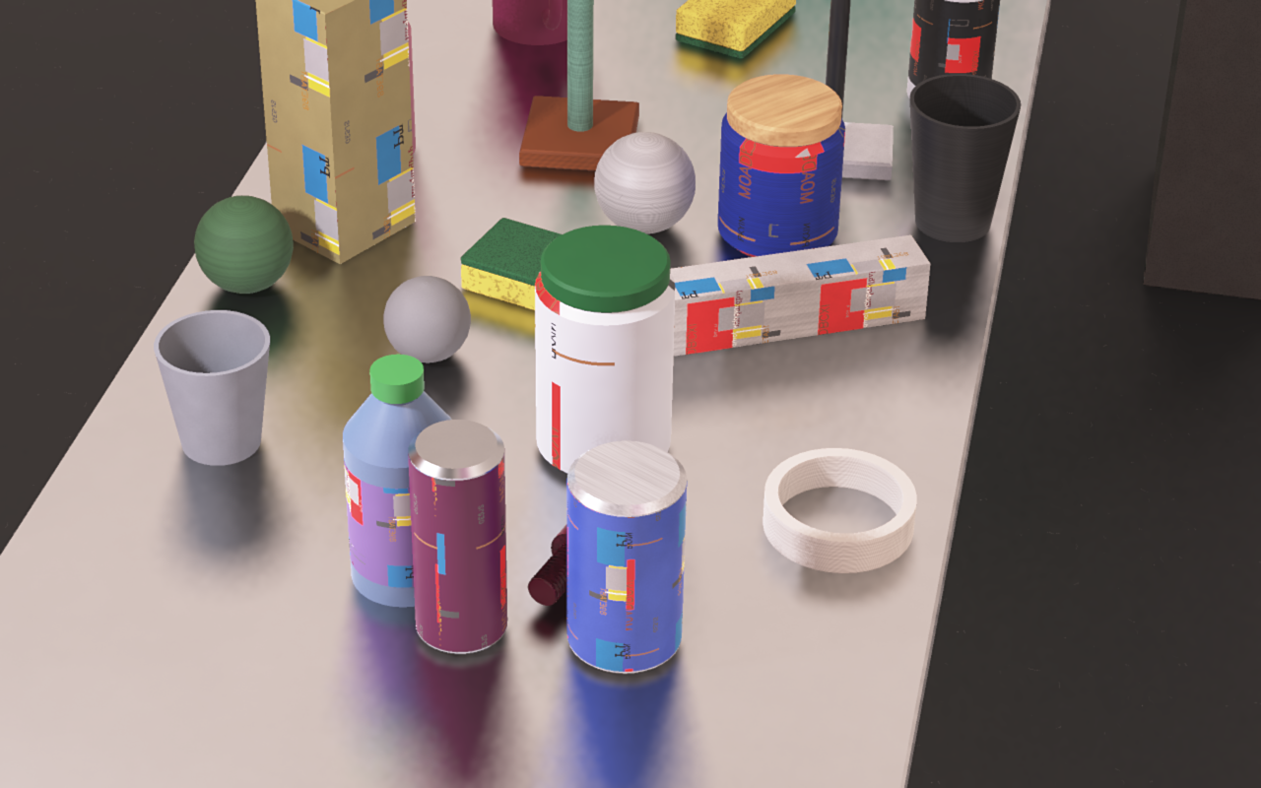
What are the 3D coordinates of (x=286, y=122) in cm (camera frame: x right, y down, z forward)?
(-23.6, -18.6, 180.4)

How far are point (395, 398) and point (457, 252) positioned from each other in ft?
1.280

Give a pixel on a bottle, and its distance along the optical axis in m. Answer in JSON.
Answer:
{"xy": [385, 478], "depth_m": 1.488}

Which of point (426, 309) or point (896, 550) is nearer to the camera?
point (896, 550)

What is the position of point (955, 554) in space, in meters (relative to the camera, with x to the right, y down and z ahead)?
(0.343, 0.169, 2.788)

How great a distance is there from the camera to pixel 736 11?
82.29 inches

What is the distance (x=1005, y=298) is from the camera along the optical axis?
318.2 cm

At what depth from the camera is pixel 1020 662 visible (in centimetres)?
265.0

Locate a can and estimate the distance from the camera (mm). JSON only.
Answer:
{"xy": [626, 556], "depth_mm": 1443}

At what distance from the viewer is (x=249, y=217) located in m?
1.768

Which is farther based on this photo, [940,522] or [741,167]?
[741,167]

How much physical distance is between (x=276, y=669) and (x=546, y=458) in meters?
0.242

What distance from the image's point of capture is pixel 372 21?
176.1cm

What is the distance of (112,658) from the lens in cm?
150.3

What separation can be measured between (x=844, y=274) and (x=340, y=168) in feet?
1.150

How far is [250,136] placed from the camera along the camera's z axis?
11.377ft

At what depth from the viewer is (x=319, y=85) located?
69.29 inches

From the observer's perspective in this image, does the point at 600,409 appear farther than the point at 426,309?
No

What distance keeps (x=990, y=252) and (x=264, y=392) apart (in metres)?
0.539
